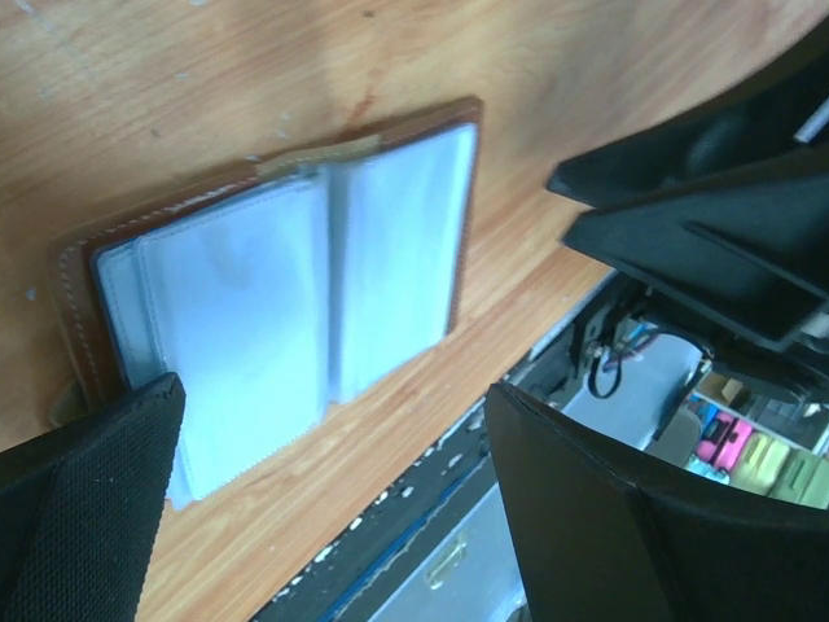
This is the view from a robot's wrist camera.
> To fix the centring error on the card holder at pixel (267, 285), should the camera be rotated right or left?
left
> In a left-to-right mirrored copy of this picture, which half holds the part of the brown stitched cover at pixel (87, 336): left or right?
right
> To slide the brown stitched cover at pixel (87, 336) toward the centre of the photo, which side of it should I push, left or right?
left
